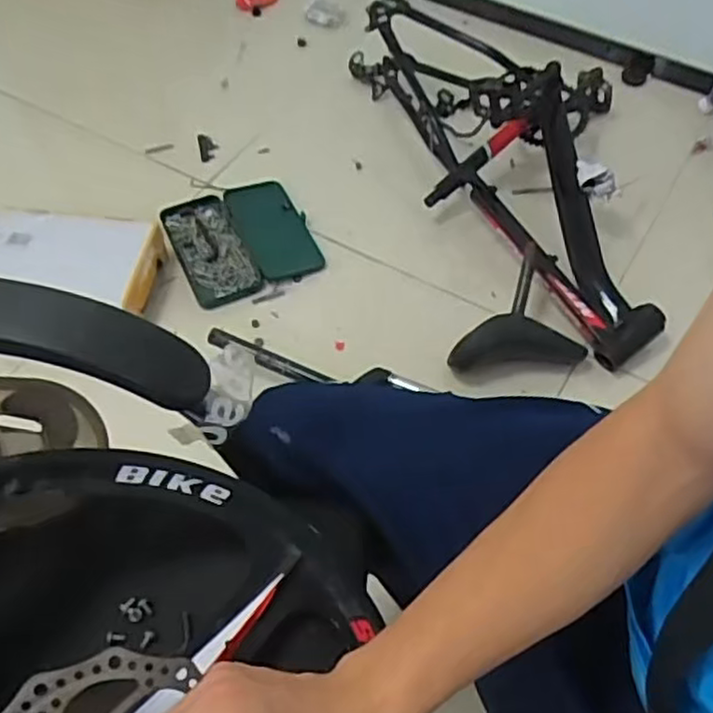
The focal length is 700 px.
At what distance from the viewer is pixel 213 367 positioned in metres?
0.478

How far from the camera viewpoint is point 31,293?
1.383 ft

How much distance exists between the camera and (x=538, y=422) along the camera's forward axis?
0.560 meters

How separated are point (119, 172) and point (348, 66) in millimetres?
545

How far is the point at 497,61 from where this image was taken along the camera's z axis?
1342mm

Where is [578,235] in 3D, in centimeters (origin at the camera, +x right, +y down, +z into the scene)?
(43.3, -23.3, 135.9)

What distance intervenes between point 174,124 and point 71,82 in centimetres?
27.2

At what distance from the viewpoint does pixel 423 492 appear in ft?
1.850

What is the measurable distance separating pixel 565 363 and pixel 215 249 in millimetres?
662

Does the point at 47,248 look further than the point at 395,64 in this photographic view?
No

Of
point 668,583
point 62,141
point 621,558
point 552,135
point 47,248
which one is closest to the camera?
point 621,558

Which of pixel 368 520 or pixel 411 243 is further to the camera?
pixel 411 243

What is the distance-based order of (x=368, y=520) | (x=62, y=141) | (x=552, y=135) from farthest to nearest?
(x=62, y=141) > (x=552, y=135) > (x=368, y=520)

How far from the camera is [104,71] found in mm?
1668

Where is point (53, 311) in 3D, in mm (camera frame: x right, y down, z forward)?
(-175, -25, 420)

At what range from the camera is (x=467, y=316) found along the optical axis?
1247 mm

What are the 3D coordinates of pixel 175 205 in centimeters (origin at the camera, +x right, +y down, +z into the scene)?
(-33.6, -27.9, 136.5)

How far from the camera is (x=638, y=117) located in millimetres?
1527

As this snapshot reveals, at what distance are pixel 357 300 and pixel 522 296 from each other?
296 mm

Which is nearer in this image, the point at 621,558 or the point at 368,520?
the point at 621,558

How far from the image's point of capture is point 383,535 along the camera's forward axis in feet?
1.826

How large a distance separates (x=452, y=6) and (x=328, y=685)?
1.719 meters

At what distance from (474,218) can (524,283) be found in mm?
220
